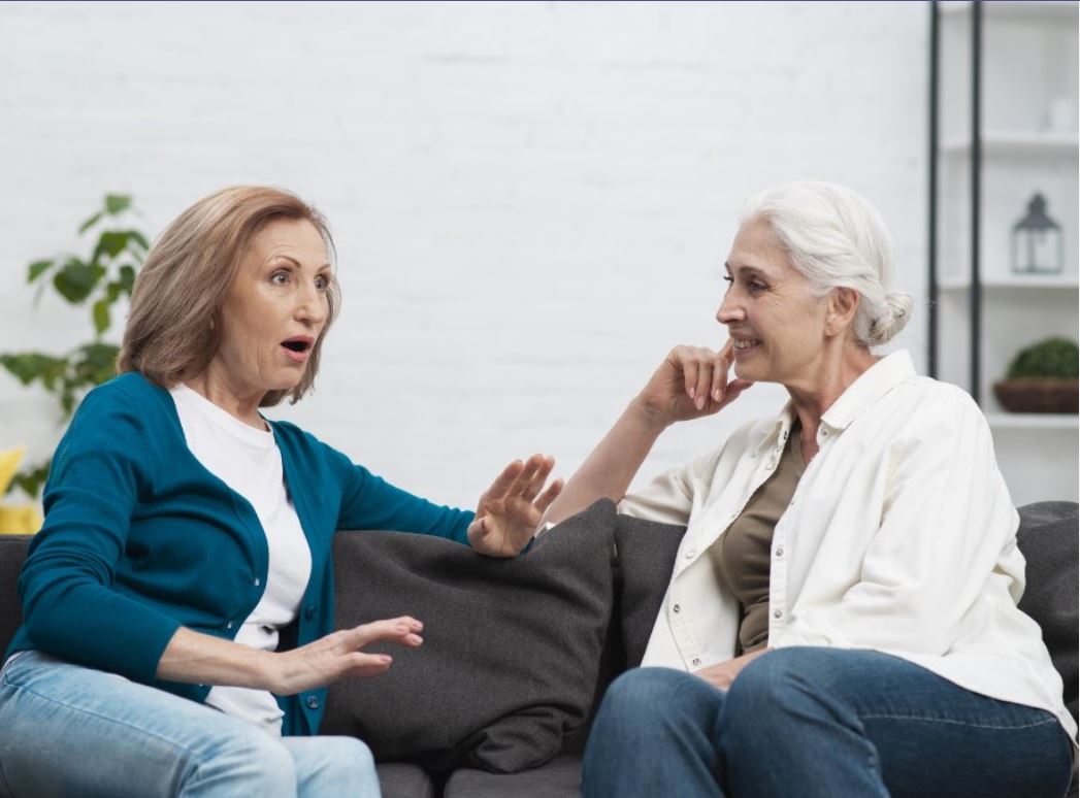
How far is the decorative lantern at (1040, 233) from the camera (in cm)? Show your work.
Edge pixels: (1035, 191), (1037, 274)
Actual size ≈ 28.0 cm
Size in pixels = sqrt((1037 - 1035)^2 + (274 - 191)^2) = 83 px
Focal length ≈ 1370 px
Distance = focal length * actual size / size in pixels = 1370 * 28.0 / 83 = 462.2 cm
